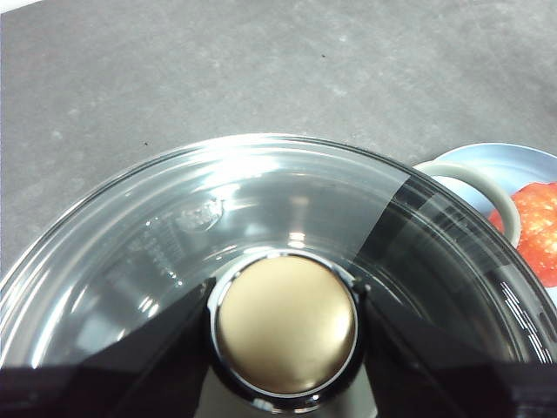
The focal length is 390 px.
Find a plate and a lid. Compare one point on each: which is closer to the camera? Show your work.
Plate: pixel (515, 165), depth ≈ 37.5 cm
Lid: pixel (215, 205), depth ≈ 22.2 cm
Depths: 22.2 < 37.5
Answer: lid
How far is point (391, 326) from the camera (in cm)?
9.8
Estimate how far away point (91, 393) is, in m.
0.065
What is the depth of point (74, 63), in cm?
45.2
